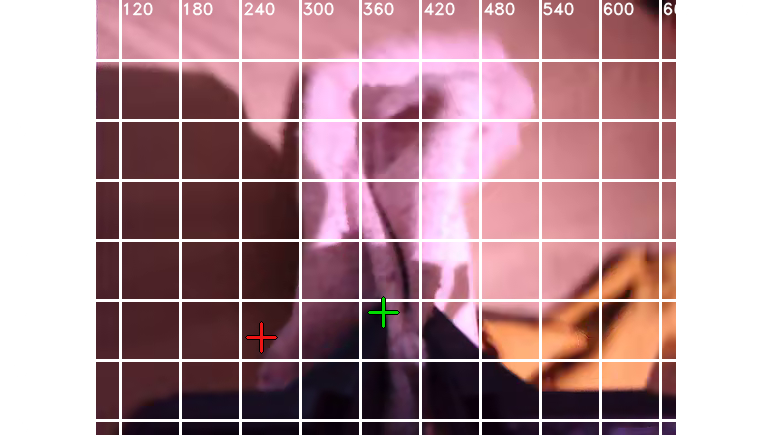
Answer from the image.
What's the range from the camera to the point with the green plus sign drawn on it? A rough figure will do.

119mm

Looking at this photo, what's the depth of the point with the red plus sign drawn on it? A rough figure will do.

159mm

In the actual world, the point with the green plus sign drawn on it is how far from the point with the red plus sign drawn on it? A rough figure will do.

66mm

